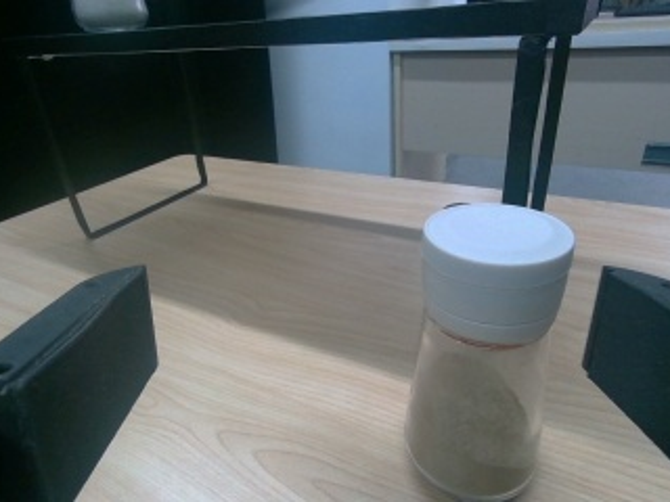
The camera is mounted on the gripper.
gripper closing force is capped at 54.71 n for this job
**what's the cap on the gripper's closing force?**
54.71 n

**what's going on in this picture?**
a clear jar of pale brownish powder with a white lid stands on a wood-grain table between two dark gripper fingers, with a black metal rack behind it.

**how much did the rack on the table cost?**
can't tell from the photo

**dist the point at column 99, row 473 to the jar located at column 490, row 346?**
Approx. 240 mm.

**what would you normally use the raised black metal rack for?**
holding things up off the table

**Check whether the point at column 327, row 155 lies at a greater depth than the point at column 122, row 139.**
Yes.

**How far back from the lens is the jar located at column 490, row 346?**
Approx. 205 mm.

